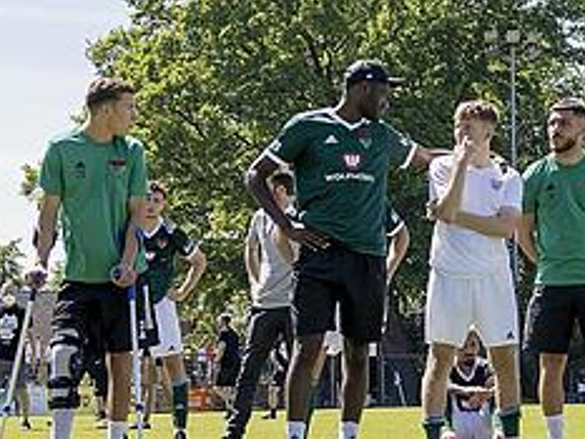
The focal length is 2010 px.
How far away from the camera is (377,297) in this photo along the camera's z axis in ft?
39.4

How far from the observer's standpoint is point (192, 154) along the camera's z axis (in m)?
60.6

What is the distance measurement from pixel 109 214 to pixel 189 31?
5033 centimetres

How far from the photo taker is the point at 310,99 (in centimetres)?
6088

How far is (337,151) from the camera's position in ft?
39.0

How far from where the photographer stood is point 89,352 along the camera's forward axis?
11.8 m

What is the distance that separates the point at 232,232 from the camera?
198ft

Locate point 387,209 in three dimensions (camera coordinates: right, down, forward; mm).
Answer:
(596, -63, 12552)

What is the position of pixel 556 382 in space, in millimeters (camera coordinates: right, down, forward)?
(1644, 1020, 12445)

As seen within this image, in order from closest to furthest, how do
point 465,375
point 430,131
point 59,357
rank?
point 59,357, point 465,375, point 430,131

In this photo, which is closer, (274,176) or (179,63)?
(274,176)

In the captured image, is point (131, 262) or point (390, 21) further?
point (390, 21)

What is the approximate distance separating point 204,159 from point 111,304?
48.7 m

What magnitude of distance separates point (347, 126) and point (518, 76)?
164 ft

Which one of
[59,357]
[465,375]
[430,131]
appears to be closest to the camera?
[59,357]

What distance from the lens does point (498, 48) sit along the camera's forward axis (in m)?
62.0

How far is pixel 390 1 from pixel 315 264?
50.0 metres

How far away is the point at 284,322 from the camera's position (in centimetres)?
1690

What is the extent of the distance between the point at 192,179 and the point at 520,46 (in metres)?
10.8

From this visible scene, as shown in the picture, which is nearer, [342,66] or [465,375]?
[465,375]

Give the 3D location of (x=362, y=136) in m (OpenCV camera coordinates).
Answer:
(0.42, -0.49, 11.96)

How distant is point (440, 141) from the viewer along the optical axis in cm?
5991

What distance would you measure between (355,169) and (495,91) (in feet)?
164
